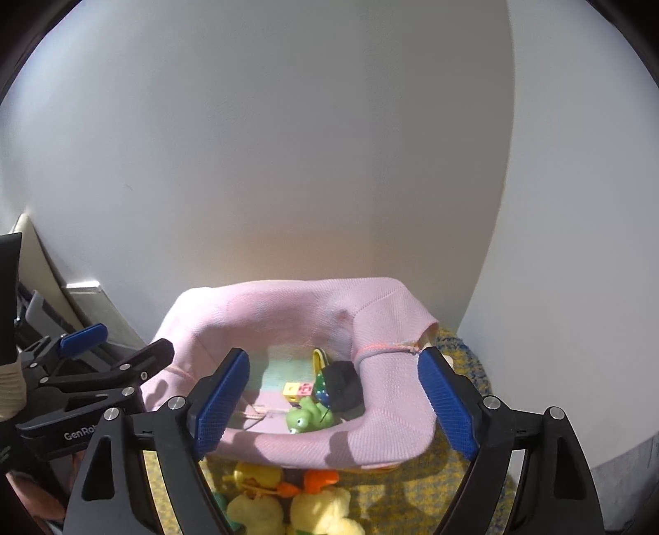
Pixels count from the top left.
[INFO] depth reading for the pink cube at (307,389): 299 millimetres
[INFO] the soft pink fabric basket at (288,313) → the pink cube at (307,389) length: 101 millimetres
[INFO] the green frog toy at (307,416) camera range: 261 millimetres
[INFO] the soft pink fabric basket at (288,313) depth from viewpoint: 293 millimetres
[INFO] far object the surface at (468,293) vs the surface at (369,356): the surface at (468,293)
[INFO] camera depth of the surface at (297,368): 336 millimetres
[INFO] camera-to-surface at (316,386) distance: 274 millimetres
